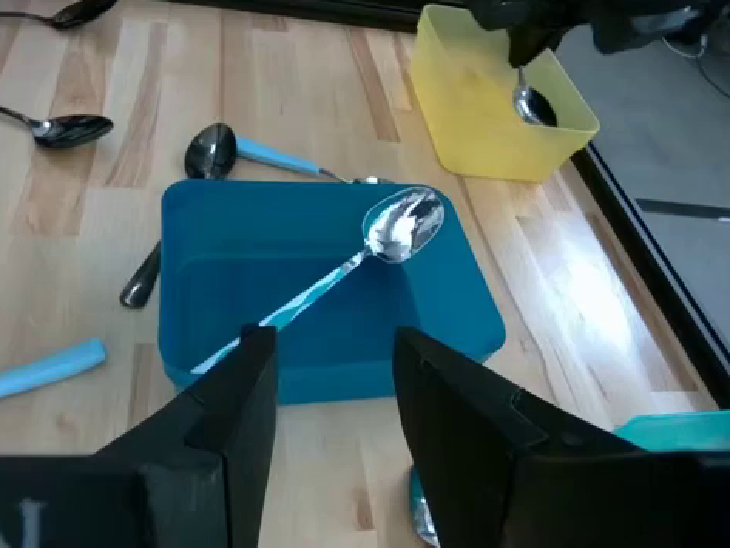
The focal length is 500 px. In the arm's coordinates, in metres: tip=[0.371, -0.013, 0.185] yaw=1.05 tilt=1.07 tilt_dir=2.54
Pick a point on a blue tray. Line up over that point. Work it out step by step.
Blue tray: at (260, 236)
Going straight down, the gripper lands at: (260, 543)
Offset right in the picture ≈ -0.014 m
Offset up in the picture ≈ 0.180 m
Picture right, in the arm's axes = (cos(yaw), sin(yaw)) = (cos(1.05), sin(1.05)) = (0.498, 0.867)
Picture up, in the arm's axes = (-sin(yaw), cos(yaw)) = (-0.867, 0.498)
Move = offset right × picture right + offset up × picture up = -0.014 × (0.498, 0.867) + 0.180 × (-0.867, 0.498) = (-0.163, 0.078) m
Target = tip + move = (0.371, -0.013) + (-0.163, 0.078) = (0.208, 0.065) m
Length of the move = √((-0.163)² + 0.078²) = 0.181 m
Lined up already (within 0.02 m)? 0.181 ≥ 0.02, so no
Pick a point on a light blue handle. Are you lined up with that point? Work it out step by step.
Light blue handle: at (81, 357)
Going straight down, the gripper lands at: (260, 543)
Offset right in the picture ≈ -0.108 m
Offset up in the picture ≈ 0.086 m
Picture right, in the arm's axes = (cos(yaw), sin(yaw)) = (cos(1.05), sin(1.05)) = (0.498, 0.867)
Picture up, in the arm's axes = (-sin(yaw), cos(yaw)) = (-0.867, 0.498)
Move = offset right × picture right + offset up × picture up = -0.108 × (0.498, 0.867) + 0.086 × (-0.867, 0.498) = (-0.128, -0.051) m
Target = tip + move = (0.371, -0.013) + (-0.128, -0.051) = (0.243, -0.064) m
Length of the move = √((-0.128)² + (-0.051)²) = 0.138 m
Lined up (within 0.02 m)? 0.138 ≥ 0.02, so no
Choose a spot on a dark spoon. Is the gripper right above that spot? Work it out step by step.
Dark spoon: at (212, 153)
Going straight down, the gripper lands at: (260, 543)
Offset right in the picture ≈ -0.055 m
Offset up in the picture ≈ 0.254 m
Picture right, in the arm's axes = (cos(yaw), sin(yaw)) = (cos(1.05), sin(1.05)) = (0.498, 0.867)
Picture up, in the arm's axes = (-sin(yaw), cos(yaw)) = (-0.867, 0.498)
Move = offset right × picture right + offset up × picture up = -0.055 × (0.498, 0.867) + 0.254 × (-0.867, 0.498) = (-0.248, 0.079) m
Target = tip + move = (0.371, -0.013) + (-0.248, 0.079) = (0.123, 0.066) m
Length of the move = √((-0.248)² + 0.079²) = 0.260 m
Lined up (within 0.02 m)? 0.260 ≥ 0.02, so no
